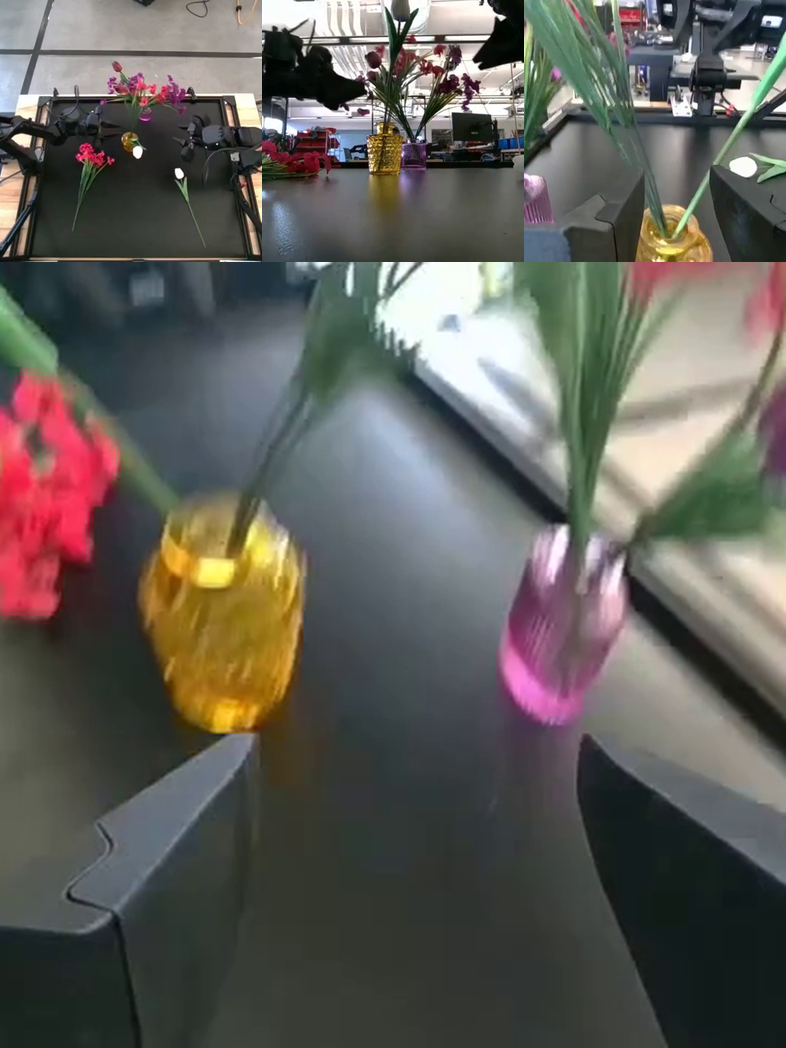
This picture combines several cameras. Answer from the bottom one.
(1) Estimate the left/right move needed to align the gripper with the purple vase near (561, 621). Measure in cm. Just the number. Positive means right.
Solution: +8.1
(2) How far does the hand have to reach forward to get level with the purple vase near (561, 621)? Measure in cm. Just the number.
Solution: 22.2
